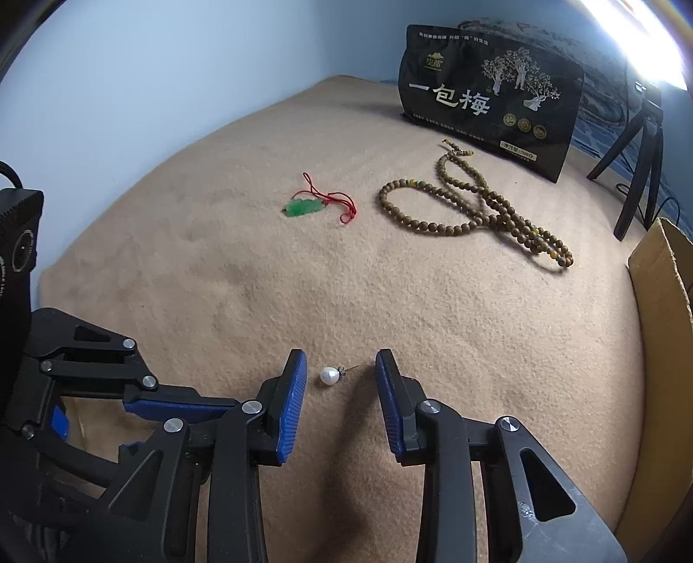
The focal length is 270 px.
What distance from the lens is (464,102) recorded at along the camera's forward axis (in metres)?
0.239

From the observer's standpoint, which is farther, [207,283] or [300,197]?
[300,197]

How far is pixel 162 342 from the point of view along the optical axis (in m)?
0.149

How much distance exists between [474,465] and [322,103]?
515 mm

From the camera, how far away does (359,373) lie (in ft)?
0.413

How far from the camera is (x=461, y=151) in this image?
0.243 m

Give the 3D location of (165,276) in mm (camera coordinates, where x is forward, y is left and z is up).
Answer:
(183, 143, 9)

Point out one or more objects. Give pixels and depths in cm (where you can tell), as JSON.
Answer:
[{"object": "brown wooden bead necklace", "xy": [471, 208]}, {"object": "open cardboard box", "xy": [667, 346]}, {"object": "red cord", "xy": [349, 203]}, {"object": "black snack bag", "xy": [489, 95], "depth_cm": 21.3}, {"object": "black tripod", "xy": [644, 152]}, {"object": "small pearl earring", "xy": [328, 374], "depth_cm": 12.2}]

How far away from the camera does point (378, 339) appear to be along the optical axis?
0.135 metres

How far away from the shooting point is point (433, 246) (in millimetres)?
168

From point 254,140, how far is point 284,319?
0.951ft

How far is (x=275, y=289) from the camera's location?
0.162m

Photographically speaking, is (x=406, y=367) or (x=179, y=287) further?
(x=179, y=287)

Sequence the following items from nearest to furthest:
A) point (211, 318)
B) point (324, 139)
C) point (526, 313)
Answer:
point (526, 313) → point (211, 318) → point (324, 139)

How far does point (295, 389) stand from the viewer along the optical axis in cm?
9.5

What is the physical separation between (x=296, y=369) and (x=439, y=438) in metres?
0.062

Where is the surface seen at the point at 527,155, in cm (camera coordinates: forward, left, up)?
(21.9, -21.0, 14.9)

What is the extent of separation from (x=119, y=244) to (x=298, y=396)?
28.7 cm
